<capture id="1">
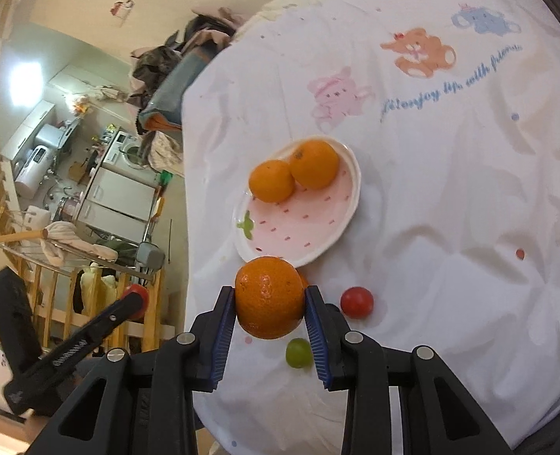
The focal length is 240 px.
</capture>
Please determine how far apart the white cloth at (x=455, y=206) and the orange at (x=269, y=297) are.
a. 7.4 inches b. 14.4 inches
a
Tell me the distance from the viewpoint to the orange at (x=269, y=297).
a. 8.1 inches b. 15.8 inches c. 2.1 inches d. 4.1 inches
d
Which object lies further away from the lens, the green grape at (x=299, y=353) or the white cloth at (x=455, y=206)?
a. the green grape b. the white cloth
a
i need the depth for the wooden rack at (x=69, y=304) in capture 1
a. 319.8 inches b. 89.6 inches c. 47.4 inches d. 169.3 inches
c
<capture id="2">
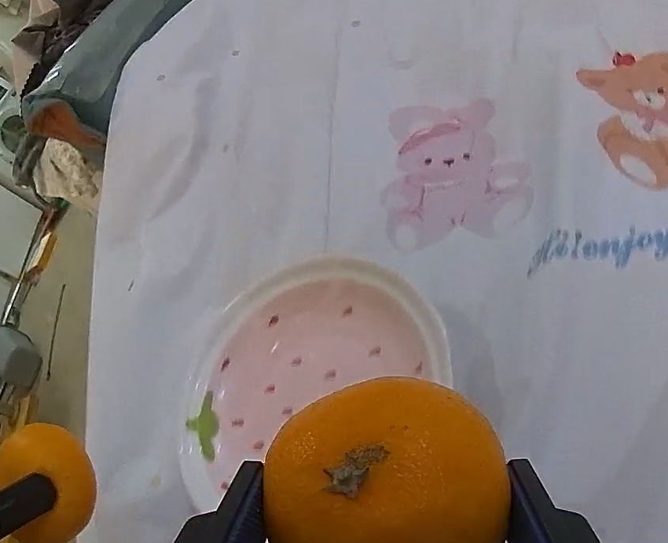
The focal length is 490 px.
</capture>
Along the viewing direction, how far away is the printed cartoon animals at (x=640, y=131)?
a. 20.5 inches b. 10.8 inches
b
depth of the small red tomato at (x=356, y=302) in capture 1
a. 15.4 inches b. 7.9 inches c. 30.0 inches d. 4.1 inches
b
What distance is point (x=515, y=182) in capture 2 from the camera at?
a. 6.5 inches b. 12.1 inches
b
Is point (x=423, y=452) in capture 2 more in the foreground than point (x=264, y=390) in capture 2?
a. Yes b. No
a
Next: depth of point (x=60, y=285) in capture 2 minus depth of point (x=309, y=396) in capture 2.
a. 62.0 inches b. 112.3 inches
a
